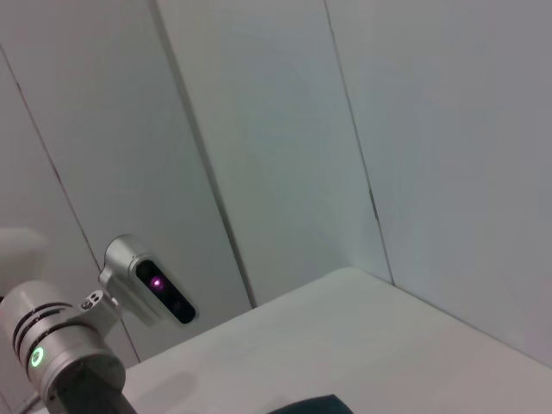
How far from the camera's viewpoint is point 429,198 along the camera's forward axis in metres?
0.591

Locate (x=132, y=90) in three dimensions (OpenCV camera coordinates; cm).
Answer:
(-38.7, -30.8, 136.3)

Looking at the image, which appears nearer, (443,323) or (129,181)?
(443,323)

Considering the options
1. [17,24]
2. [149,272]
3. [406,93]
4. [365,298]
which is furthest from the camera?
[17,24]

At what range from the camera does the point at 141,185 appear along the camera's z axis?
1441mm

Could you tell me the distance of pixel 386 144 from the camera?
0.624 meters

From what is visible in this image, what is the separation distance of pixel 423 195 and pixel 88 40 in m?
1.029

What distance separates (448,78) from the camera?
0.499 metres

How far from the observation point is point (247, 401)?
60.4cm

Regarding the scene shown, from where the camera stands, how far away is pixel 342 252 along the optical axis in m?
0.844

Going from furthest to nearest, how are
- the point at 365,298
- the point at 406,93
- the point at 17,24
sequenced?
the point at 17,24, the point at 365,298, the point at 406,93

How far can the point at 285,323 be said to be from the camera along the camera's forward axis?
2.440 feet

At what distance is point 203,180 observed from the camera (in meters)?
1.485

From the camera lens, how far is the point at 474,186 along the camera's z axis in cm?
52.2

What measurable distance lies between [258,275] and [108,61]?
26.52 inches

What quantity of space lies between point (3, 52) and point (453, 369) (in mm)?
1221

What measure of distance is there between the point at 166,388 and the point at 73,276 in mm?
884

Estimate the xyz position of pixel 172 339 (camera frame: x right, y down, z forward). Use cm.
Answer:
(-33.3, 40.0, 160.6)

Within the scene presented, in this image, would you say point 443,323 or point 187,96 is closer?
point 443,323

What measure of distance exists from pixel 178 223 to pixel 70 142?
359 millimetres

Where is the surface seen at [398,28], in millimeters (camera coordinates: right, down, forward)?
(118, -182, 532)

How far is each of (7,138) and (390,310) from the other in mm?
1080

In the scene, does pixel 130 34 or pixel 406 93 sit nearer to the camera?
pixel 406 93
